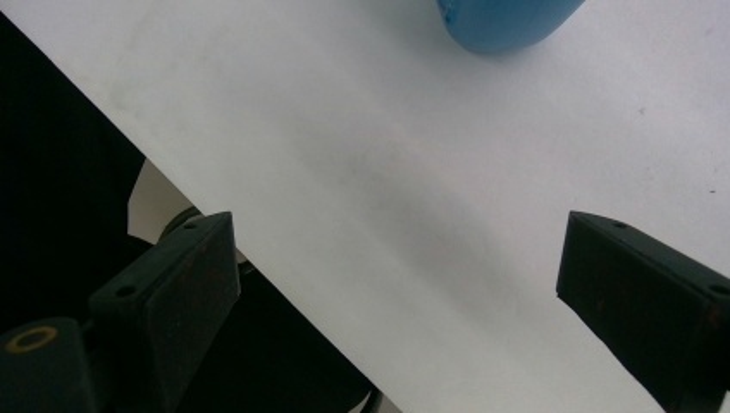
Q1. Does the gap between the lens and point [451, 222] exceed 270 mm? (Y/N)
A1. N.

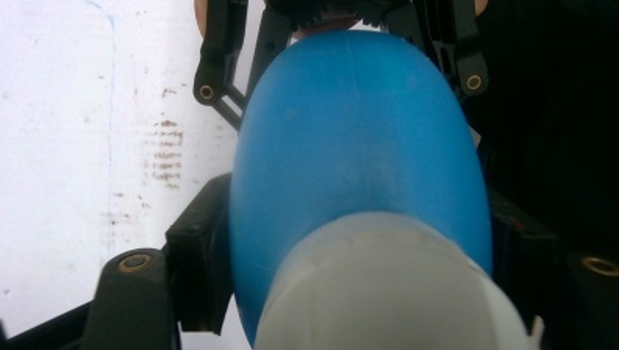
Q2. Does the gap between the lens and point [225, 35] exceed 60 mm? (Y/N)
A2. Y.

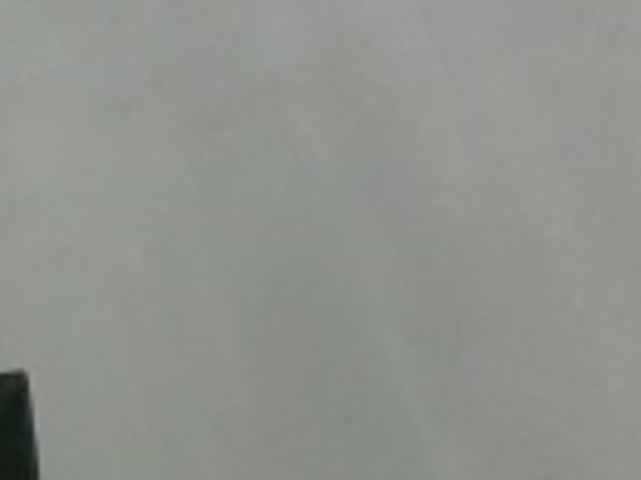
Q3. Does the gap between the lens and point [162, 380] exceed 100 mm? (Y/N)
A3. Y.

